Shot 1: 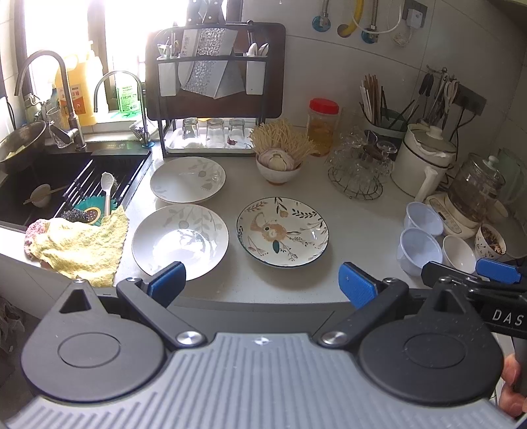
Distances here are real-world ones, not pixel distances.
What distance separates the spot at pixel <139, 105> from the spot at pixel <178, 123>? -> 206 mm
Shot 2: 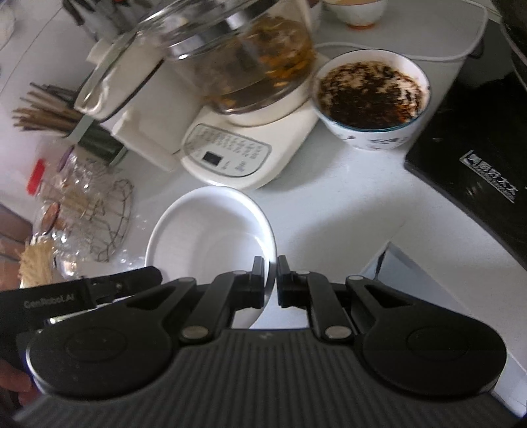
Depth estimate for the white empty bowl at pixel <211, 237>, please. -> 178 mm
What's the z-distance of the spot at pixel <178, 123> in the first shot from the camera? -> 749 mm
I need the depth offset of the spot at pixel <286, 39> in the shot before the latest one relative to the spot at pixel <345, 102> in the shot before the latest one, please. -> -130 mm
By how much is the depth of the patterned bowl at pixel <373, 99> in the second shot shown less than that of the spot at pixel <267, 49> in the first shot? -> 281 mm
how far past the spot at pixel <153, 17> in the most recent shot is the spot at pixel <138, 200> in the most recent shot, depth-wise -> 223 mm
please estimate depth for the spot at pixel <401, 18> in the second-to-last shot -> 517 mm
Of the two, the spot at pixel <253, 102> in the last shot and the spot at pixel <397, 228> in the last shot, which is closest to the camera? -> The spot at pixel <397, 228> in the last shot
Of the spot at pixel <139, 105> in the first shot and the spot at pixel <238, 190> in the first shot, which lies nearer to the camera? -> The spot at pixel <238, 190> in the first shot
